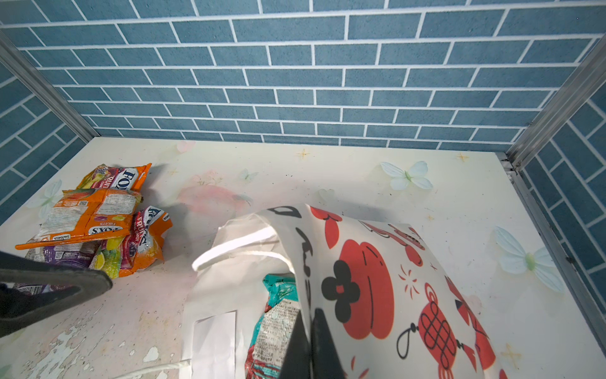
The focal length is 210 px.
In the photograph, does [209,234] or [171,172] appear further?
[171,172]

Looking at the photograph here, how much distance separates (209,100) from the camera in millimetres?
535

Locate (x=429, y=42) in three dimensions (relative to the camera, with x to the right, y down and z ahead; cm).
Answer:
(21.6, -26.2, 38.2)

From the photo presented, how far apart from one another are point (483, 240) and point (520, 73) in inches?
11.92

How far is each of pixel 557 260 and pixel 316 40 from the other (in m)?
0.581

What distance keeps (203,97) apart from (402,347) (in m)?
0.604

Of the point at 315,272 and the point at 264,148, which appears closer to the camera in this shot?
the point at 315,272

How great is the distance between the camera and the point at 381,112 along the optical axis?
49.4 centimetres

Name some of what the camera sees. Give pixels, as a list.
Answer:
- paper bag [367, 282]

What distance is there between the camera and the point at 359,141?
56.2cm

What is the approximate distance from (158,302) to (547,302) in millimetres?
626

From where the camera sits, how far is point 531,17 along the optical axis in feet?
1.122

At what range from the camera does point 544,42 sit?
36.3cm

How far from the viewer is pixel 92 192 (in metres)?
0.406

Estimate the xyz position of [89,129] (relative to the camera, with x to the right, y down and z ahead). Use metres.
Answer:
(-0.670, -0.198, 0.653)

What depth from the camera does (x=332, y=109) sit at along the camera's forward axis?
19.85 inches

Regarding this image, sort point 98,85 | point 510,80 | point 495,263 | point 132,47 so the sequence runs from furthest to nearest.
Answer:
point 98,85 → point 132,47 → point 510,80 → point 495,263

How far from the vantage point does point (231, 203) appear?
471 mm
